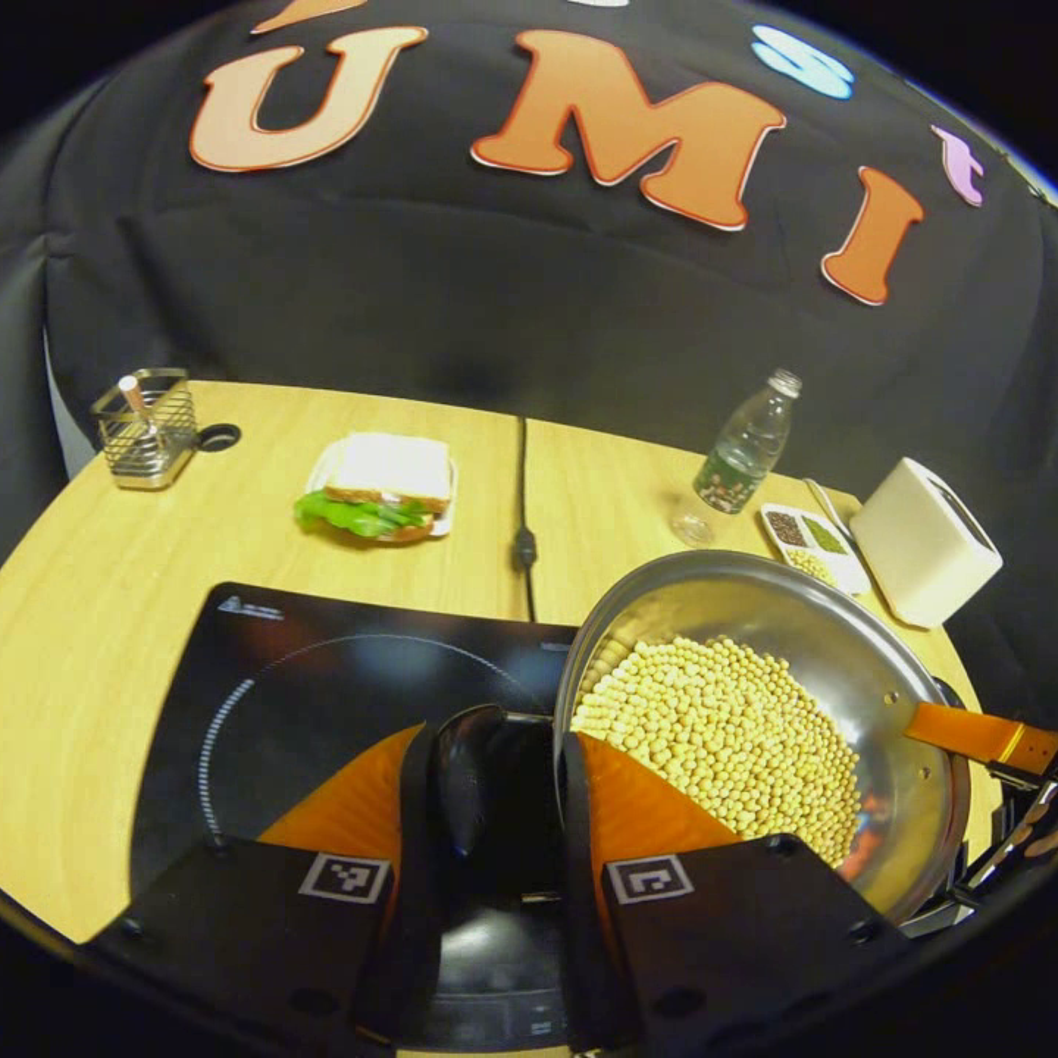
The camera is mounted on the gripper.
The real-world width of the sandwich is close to 10 cm.
